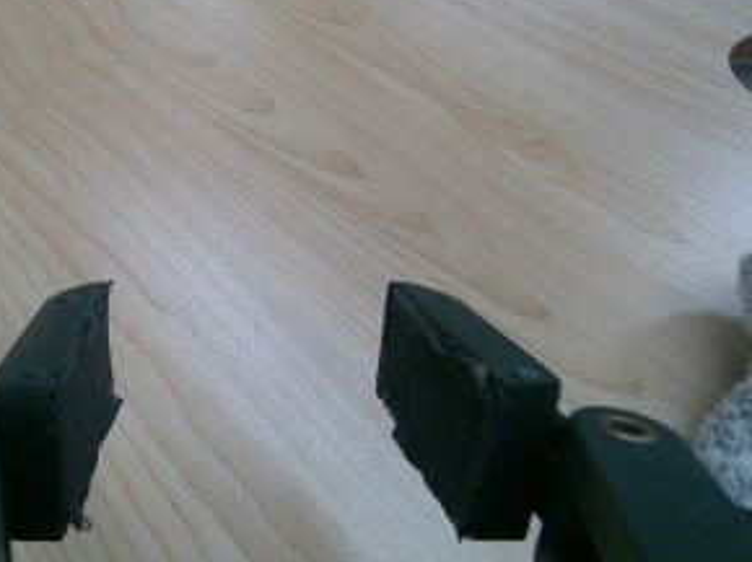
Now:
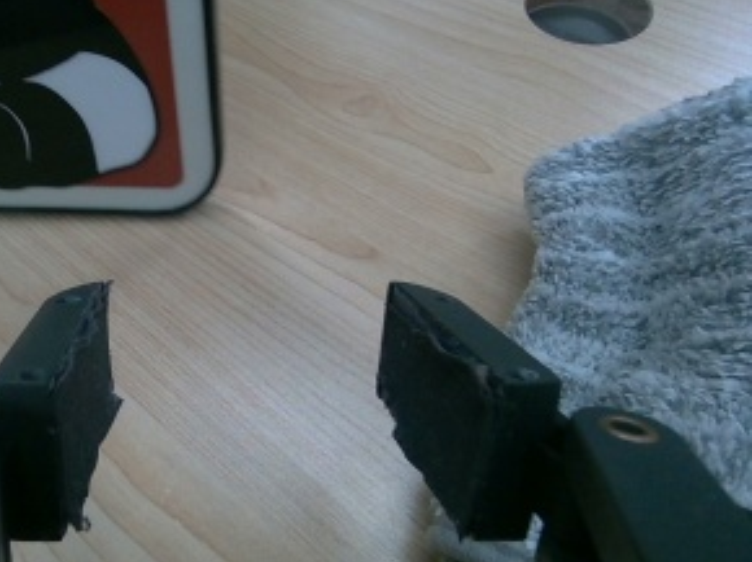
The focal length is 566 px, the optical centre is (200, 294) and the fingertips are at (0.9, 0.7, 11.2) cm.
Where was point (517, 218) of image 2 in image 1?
[714, 299]
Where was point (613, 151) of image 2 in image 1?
out of view
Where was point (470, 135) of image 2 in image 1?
[660, 198]
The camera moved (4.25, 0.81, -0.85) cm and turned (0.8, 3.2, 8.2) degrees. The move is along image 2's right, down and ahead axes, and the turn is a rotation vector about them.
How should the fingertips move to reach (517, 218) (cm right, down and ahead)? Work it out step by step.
Match in image 1: (714, 299)
Lens distortion: small
Without the rotation = (714, 299) rotated by (-0.8, -3.2, -8.2) degrees = (655, 239)
Disparity in x = 655 − 517 = 138 px
Pixels from centre = 655 − 200 = 455 px
Depth = (focal length × move right − pixels from centre × move ahead) ÷ disparity = (566 × 4.25 − 455 × (-0.85)) ÷ 138 = (2405.5 − (-386.75)) ÷ 138 = 2792.25 ÷ 138 = 20.2 cm
Right of the camera = (x − centre x) × depth ÷ focal length = (517 − 200) × 20.2 ÷ 566 = 11.3 cm
Down from the camera = (y − centre y) × depth ÷ focal length = (218 − 294) × 20.2 ÷ 566 = -2.7 cm
From the fingertips = (right, down, depth) − fingertips = (11.3, -2.7, 20.2) − (0.9, 0.7, 11.2) = (10.4, -3.4, 9.0) cm
Between the fingers? no
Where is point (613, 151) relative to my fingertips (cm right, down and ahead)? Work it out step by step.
Match in image 1: out of view, so can't triangulate
Depth ≈ 16.4 cm
Right of the camera = (x − centre x) × depth ÷ focal length = (613 − 200) × 16.4 ÷ 566 = 12.0 cm
Down from the camera = (y − centre y) × depth ÷ focal length = (151 − 294) × 16.4 ÷ 566 = -4.1 cm
From the fingertips = (right, down, depth) − fingertips = (12.0, -4.1, 16.4) − (0.9, 0.7, 11.2) = (11.1, -4.8, 5.2) cm
Between the fingers? no
